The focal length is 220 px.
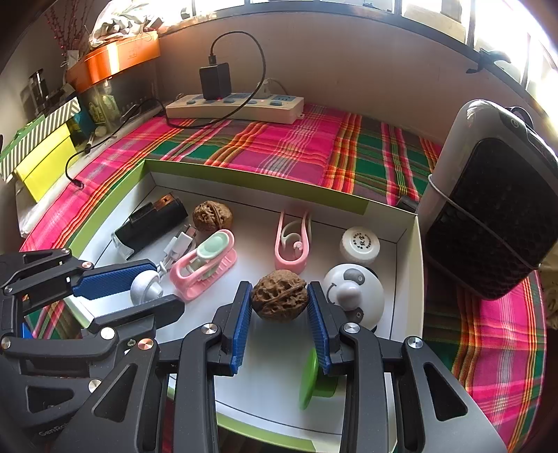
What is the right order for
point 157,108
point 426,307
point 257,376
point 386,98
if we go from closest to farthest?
point 257,376 < point 426,307 < point 386,98 < point 157,108

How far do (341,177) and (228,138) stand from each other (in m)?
0.16

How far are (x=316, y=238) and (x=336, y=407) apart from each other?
0.381 ft

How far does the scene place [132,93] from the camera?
337 millimetres

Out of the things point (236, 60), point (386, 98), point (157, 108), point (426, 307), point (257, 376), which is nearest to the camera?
point (257, 376)

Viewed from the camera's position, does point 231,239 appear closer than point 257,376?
No

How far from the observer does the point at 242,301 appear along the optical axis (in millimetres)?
98

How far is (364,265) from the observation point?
12.8cm

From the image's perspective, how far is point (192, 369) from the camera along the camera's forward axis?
0.184ft

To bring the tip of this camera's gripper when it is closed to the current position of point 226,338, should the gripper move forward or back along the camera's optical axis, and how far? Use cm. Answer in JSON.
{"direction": "back", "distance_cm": 5.5}

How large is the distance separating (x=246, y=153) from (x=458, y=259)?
23.0 centimetres

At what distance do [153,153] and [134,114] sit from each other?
0.28 meters

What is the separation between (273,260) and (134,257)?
0.11 metres

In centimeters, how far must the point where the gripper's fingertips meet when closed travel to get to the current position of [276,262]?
1.9

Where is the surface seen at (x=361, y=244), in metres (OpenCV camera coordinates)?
(0.054, 0.007, 0.131)

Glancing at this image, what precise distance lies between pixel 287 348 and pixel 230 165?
0.18 meters

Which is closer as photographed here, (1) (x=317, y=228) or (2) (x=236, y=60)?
(1) (x=317, y=228)

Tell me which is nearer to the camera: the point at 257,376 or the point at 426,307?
the point at 257,376

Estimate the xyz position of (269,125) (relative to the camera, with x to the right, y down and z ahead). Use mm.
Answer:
(-12, -158, 284)

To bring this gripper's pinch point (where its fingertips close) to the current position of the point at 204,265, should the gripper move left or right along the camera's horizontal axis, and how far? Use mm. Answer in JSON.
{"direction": "left", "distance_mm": 44}

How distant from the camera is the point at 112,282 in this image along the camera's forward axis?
98 millimetres

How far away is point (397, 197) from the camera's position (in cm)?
19.1

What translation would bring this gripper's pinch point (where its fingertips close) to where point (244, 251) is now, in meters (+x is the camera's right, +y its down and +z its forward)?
(-0.025, -0.024, 0.022)

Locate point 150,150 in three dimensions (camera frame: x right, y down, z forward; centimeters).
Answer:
(-18.7, -12.3, 25.8)

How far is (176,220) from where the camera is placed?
0.16m

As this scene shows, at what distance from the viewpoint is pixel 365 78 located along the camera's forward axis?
27.6 cm

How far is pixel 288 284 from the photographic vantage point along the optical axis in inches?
4.18
